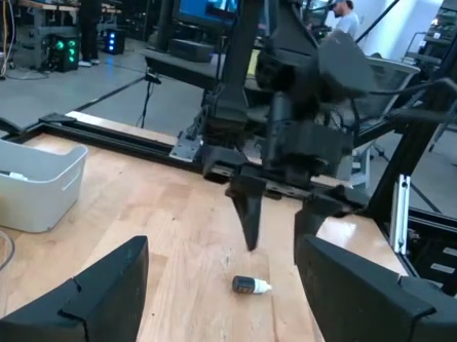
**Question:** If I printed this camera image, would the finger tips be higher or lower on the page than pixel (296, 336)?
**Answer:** higher

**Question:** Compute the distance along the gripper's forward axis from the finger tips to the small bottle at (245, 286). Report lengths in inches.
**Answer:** 10

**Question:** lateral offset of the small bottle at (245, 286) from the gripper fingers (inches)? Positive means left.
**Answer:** -2

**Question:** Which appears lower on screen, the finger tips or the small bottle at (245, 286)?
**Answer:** the small bottle at (245, 286)

